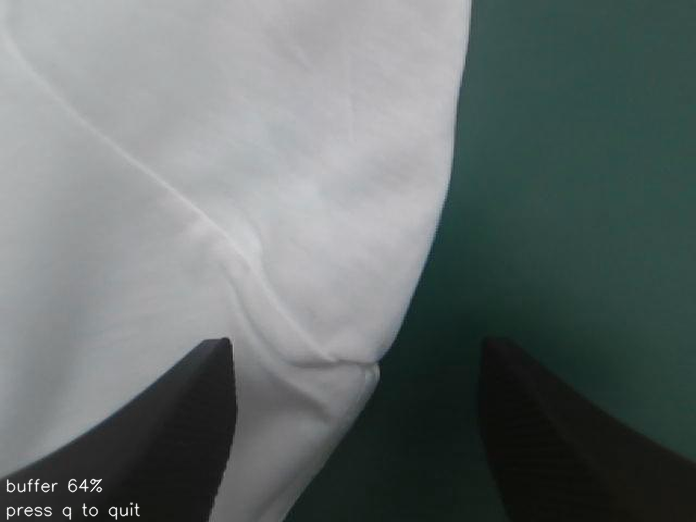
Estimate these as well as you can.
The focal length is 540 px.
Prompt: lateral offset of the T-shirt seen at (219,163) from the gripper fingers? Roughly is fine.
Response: Left: 0.04 m.

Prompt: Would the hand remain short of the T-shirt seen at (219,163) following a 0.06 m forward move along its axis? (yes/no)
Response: No.

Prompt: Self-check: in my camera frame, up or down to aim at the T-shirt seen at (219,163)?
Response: Up.

